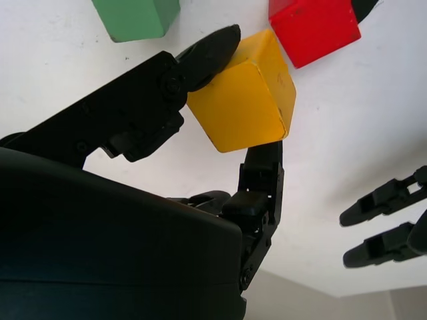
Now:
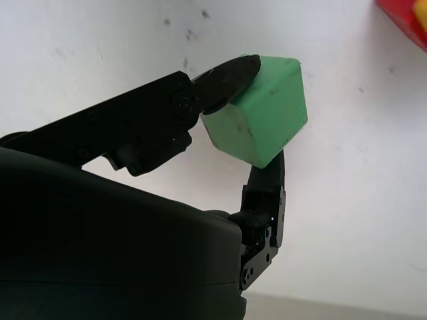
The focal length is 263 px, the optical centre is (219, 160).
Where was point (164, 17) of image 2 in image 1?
out of view
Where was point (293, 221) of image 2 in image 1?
[188, 173]
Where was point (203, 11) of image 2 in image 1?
out of view
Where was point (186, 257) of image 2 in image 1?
on the gripper
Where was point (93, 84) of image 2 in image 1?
out of view
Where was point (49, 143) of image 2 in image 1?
on the gripper
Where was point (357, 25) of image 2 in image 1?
[255, 12]
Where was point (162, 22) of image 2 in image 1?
out of view
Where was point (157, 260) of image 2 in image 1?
on the gripper
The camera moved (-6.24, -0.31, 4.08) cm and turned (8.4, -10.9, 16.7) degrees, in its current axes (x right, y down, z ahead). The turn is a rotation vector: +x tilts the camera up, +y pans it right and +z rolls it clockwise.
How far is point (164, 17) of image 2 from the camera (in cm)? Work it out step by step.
Same point in image 1: out of view, so can't triangulate
Estimated depth ≈ 20.0 cm
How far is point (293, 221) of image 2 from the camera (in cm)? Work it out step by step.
Same point in image 1: (188, 173)
Lens distortion: small
Without the rotation = (188, 173) rotated by (-8.4, 10.9, -16.7) degrees = (248, 213)
Disparity in x = 248 − 293 = -45 px
Pixels from centre = 248 − 219 = 29 px
Depth = (focal length × move right − pixels from centre × move ahead) ÷ disparity = (263 × (-6.24) − 29 × 4.08) ÷ (-45) = (-1641.12 − 118.32) ÷ (-45) = -1759.44 ÷ (-45) = 39.1 cm
